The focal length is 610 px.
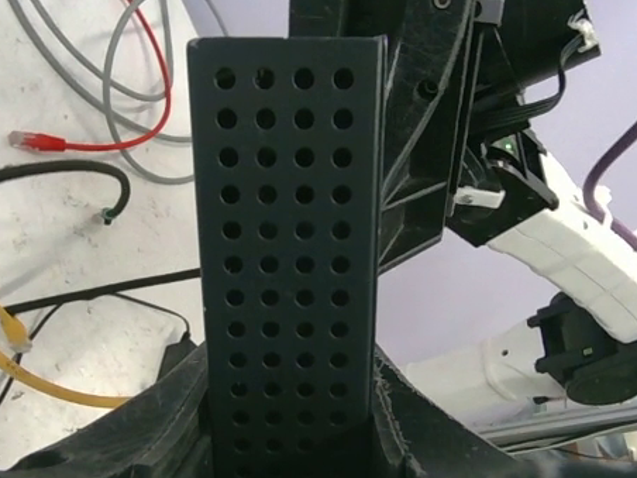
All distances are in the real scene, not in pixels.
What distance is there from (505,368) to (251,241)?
52.0cm

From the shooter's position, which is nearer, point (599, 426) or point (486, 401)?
point (486, 401)

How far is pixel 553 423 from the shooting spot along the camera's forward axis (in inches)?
34.85

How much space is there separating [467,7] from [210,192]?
169 millimetres

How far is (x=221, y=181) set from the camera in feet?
0.271

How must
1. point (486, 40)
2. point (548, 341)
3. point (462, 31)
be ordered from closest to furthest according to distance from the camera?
point (462, 31)
point (486, 40)
point (548, 341)

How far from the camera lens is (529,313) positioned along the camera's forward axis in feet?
2.914

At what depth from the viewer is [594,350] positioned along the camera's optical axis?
0.501 metres

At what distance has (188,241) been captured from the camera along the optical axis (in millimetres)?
683

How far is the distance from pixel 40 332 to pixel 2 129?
0.172m

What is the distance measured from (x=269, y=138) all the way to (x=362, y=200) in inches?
0.58

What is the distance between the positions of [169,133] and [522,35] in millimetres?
501

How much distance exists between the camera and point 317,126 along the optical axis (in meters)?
0.080

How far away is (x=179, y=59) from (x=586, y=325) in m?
0.567

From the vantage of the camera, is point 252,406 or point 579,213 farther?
point 579,213

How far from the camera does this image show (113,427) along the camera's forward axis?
8.2cm

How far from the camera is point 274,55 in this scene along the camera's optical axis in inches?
3.10

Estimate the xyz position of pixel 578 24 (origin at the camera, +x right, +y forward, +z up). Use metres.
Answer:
(0.119, 0.282, 0.097)

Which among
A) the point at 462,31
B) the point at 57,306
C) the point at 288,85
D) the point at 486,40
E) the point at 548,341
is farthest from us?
the point at 548,341

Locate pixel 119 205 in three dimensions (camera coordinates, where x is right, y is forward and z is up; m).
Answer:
(-0.195, 0.600, 0.033)

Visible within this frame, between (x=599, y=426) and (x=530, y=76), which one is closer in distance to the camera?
(x=530, y=76)

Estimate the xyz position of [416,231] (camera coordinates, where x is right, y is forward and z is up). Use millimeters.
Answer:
(41, 258, 3)

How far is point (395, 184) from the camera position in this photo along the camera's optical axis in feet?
0.794
